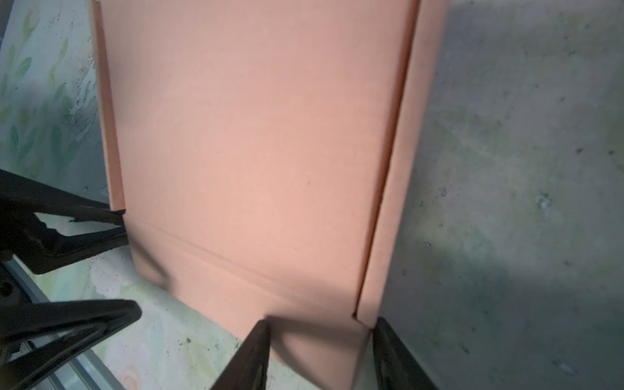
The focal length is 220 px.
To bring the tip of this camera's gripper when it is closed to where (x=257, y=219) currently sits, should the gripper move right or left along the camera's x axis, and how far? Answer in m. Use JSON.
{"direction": "left", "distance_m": 0.022}

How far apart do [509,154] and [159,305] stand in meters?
0.234

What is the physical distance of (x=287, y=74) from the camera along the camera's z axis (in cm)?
7.1

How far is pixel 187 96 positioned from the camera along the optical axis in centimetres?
9.3

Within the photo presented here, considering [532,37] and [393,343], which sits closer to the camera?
[393,343]

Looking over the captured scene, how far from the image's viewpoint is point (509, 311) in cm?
9.1

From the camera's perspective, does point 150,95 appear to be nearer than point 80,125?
Yes

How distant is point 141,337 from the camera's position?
0.558ft

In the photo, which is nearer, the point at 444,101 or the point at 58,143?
the point at 444,101

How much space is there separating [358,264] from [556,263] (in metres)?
0.083

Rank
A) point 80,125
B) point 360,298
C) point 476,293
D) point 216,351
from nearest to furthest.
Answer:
point 360,298
point 476,293
point 216,351
point 80,125

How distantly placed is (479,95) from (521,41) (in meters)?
0.027

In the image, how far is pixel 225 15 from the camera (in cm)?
7.8

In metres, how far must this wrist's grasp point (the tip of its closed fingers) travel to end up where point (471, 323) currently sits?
0.068

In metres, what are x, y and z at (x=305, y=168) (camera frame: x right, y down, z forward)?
(-0.004, -0.011, 0.074)

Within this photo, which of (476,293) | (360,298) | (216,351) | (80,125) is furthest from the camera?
(80,125)

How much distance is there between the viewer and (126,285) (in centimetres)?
18.3

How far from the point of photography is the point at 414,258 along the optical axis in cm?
10.6

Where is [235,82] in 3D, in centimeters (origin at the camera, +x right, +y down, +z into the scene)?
(-3.0, -4.2, 8.1)

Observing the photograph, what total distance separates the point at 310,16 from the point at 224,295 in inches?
4.27

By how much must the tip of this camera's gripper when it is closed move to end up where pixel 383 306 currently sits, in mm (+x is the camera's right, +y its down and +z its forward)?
(33, -3, 14)

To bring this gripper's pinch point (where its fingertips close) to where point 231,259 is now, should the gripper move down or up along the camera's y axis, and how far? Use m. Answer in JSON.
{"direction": "up", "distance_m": 0.028}

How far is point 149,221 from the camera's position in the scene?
12.0 cm

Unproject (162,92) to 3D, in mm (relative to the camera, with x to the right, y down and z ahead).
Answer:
(-70, -47, 99)

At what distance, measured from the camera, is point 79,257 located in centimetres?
14.5

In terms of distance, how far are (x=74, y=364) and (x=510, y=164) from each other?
0.356m

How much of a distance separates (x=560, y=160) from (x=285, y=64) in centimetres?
11.4
